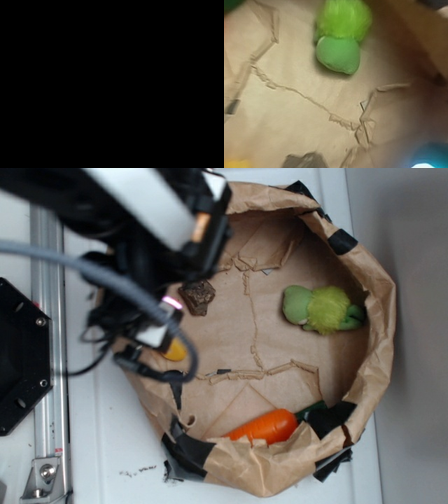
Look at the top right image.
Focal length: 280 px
- What is the depth value of the surface at x=271, y=68 in millimetres?
- around 236 millimeters
- In this image, is the surface at x=336, y=77 over 320 millimeters away from the camera? Write 1 for yes and 0 for no.
- 0
- Judging from the image, how far is the surface at x=336, y=77 from the surface at x=319, y=139 in millimetres?
- around 55 millimeters
- Depth of the surface at x=401, y=41 from the viewer in millimetres?
- around 251 millimeters
- How far away does the surface at x=395, y=139 sit from the point where this was shot in millimetres?
- around 243 millimeters
- Measure how far the surface at x=401, y=41 and the surface at x=395, y=139 are from each other. (in millimetres)
- around 83 millimeters
